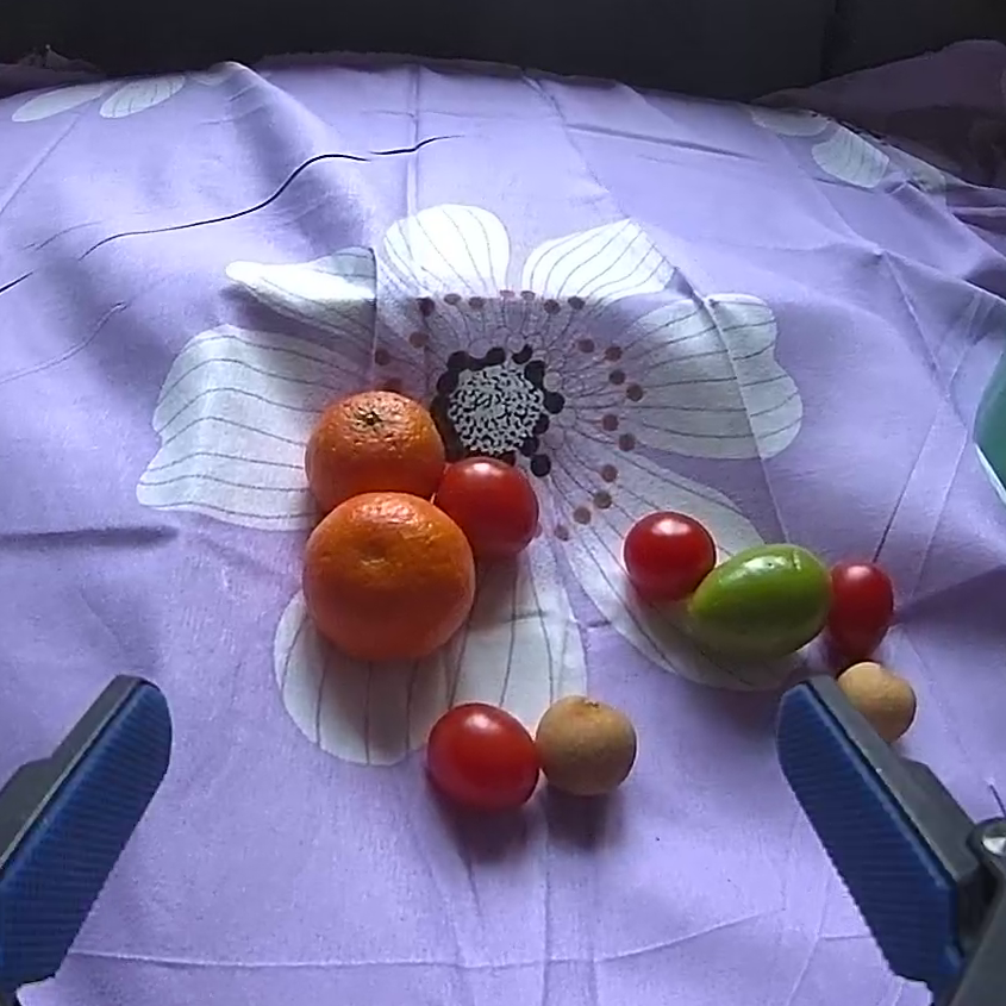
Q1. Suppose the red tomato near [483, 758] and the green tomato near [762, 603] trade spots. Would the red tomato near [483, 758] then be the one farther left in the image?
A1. no

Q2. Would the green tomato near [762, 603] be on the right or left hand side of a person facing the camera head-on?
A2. left

